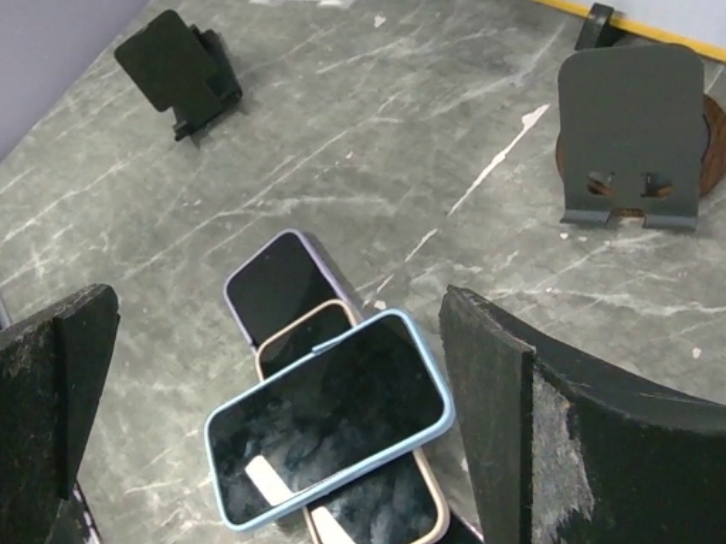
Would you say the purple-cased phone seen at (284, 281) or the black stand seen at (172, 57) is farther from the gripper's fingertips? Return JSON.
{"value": "black stand"}

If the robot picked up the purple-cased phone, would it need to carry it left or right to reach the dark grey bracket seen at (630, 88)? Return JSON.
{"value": "right"}

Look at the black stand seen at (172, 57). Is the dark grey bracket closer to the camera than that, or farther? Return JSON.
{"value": "closer"}

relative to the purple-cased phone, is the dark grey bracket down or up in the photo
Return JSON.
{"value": "up"}

